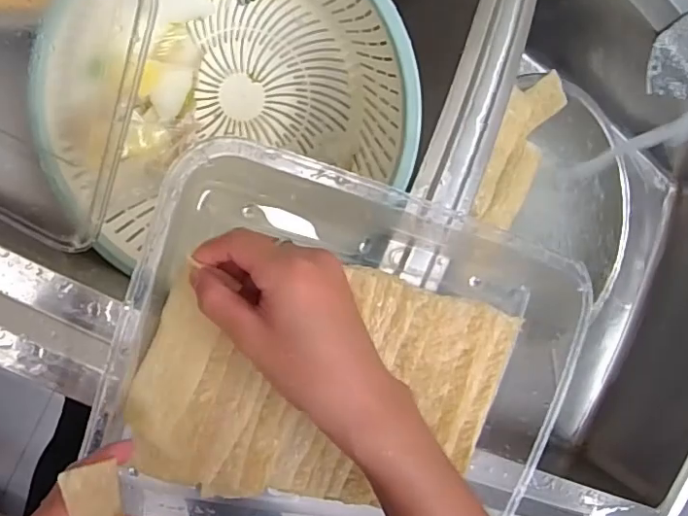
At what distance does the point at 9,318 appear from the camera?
1.000 ft

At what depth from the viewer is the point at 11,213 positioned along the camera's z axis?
0.397 m

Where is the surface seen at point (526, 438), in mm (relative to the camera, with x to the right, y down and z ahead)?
(266, 242, 773)

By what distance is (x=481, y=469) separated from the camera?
46.4 cm

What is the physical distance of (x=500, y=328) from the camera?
424 mm

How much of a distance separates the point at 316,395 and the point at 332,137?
269mm

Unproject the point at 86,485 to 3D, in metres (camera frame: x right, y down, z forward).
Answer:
(-0.114, 0.111, 0.250)

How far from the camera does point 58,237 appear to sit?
0.401 m

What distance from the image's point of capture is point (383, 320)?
0.386 meters

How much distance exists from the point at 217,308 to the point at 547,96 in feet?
1.409

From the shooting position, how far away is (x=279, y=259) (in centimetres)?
28.0

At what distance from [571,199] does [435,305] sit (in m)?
0.290

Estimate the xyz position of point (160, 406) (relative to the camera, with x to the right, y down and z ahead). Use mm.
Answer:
(-104, 89, 331)

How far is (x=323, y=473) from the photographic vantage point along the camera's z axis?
0.386 meters

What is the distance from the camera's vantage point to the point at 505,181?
56.0 cm
